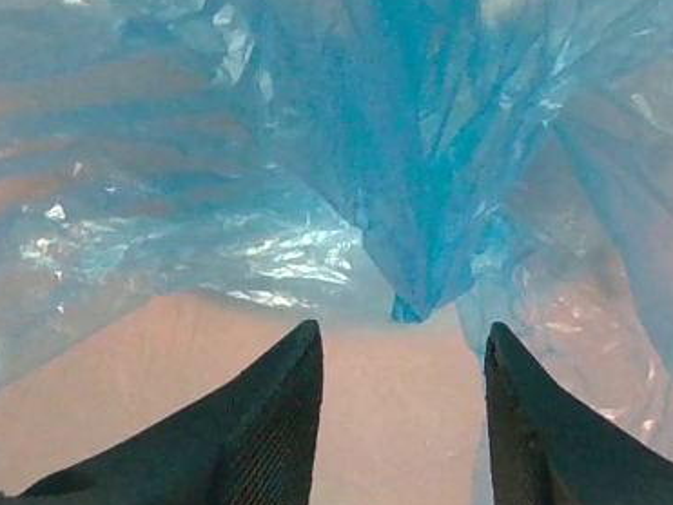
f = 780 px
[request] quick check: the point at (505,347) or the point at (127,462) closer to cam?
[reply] point at (127,462)
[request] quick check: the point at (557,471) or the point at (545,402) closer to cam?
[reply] point at (557,471)
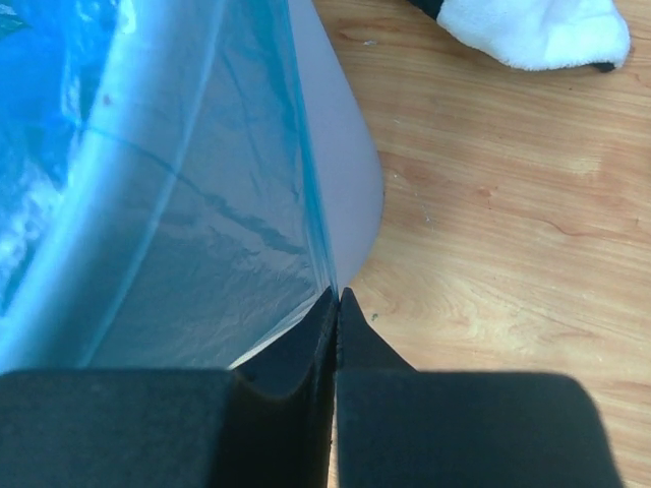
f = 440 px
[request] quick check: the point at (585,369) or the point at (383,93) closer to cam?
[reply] point at (585,369)
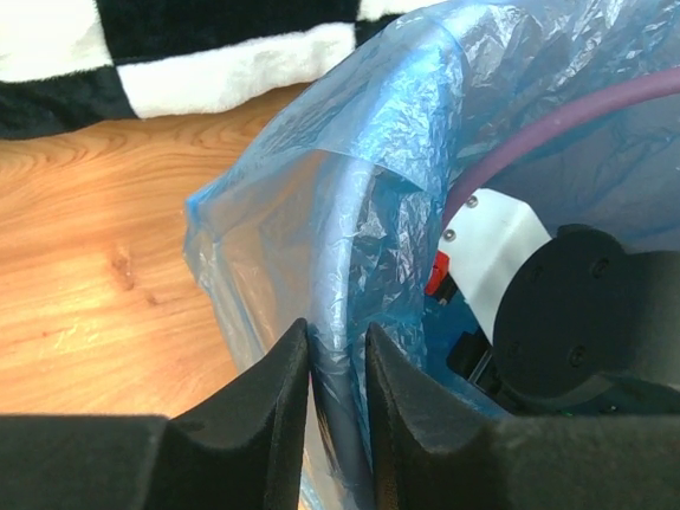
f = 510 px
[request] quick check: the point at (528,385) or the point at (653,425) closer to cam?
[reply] point at (653,425)
